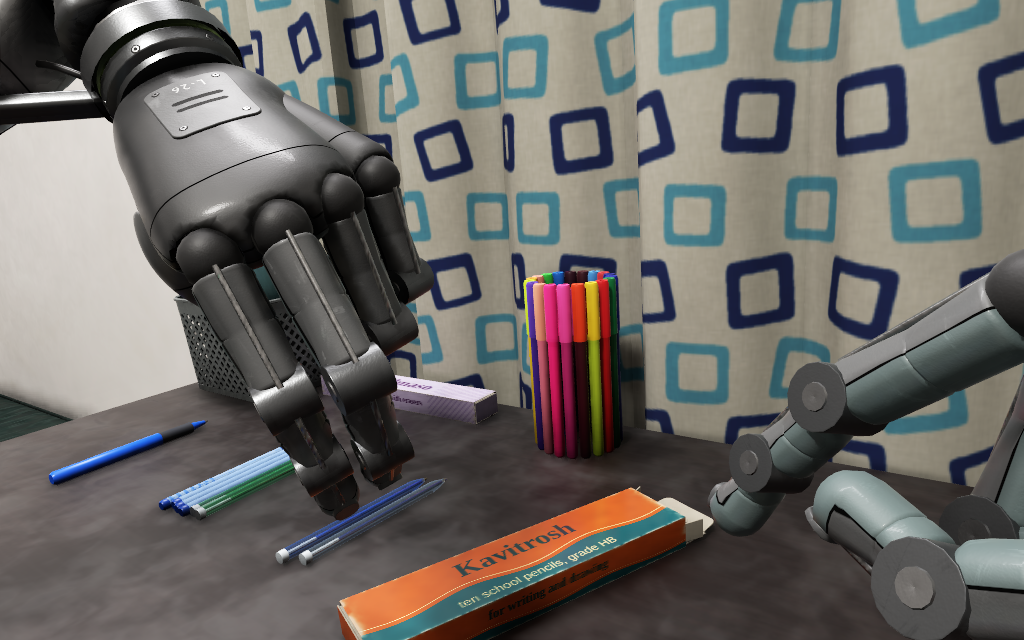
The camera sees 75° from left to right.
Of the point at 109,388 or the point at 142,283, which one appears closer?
the point at 142,283

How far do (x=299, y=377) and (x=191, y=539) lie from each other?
10.86 inches

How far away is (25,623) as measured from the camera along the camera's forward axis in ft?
1.167

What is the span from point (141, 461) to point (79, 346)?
0.945 metres

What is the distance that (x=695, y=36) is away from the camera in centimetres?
46.5

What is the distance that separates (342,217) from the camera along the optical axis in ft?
0.786

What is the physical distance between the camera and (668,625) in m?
0.319

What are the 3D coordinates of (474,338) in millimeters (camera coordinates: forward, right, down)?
(670, -38, 19)

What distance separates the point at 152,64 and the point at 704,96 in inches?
13.77

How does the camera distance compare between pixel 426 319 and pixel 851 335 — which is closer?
pixel 851 335

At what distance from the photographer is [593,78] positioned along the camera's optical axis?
547 mm

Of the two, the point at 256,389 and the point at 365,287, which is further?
the point at 365,287

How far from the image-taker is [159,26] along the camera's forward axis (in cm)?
27.5

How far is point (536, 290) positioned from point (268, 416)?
0.964 ft

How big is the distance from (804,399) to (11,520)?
0.538 meters

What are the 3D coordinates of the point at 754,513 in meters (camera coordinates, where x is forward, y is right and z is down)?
(0.197, 0.071, 0.057)

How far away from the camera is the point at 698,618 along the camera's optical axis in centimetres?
32.2

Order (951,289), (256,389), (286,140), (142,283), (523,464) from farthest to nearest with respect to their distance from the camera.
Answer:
(142,283), (523,464), (951,289), (286,140), (256,389)

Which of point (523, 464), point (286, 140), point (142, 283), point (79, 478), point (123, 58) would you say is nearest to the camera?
point (286, 140)

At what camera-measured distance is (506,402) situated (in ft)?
2.275

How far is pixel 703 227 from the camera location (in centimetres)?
49.2

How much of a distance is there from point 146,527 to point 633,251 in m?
0.420

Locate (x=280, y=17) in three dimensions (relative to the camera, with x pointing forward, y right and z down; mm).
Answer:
(714, -247, -323)
